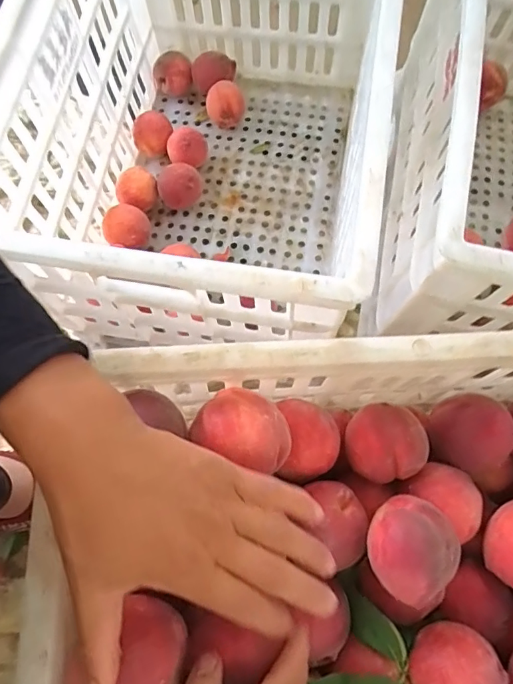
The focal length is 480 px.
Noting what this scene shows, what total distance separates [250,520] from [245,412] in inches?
3.35

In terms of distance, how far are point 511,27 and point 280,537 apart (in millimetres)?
758

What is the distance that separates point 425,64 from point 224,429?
1.772ft

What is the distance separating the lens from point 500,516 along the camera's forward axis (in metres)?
0.390

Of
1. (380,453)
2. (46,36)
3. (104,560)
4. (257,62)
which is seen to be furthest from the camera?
(257,62)

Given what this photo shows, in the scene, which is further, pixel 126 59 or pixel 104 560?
pixel 126 59

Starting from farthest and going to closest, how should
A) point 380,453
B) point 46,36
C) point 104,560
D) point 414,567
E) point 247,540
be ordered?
point 46,36 > point 380,453 > point 414,567 > point 247,540 > point 104,560

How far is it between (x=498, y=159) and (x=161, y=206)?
498 millimetres

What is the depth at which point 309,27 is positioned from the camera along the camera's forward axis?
0.680 m

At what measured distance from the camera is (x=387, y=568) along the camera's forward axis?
33.0cm

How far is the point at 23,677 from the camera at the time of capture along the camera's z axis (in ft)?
0.836

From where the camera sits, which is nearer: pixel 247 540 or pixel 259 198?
pixel 247 540

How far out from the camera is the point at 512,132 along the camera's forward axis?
72.9 centimetres

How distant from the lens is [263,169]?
714 millimetres

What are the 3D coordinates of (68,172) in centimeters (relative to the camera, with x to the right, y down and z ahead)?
(-21.2, -19.1, 54.9)

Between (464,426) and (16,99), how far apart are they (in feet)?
1.598

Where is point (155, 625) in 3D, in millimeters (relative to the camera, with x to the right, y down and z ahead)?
(-60, 167, 285)

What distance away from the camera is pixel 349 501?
37.6 centimetres

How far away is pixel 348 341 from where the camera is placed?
1.083ft

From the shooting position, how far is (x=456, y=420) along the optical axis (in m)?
0.405

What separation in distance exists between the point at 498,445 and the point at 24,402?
361 millimetres

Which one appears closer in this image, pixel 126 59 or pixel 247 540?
pixel 247 540

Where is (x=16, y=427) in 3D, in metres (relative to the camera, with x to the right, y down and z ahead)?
(-0.113, 0.040, 0.228)
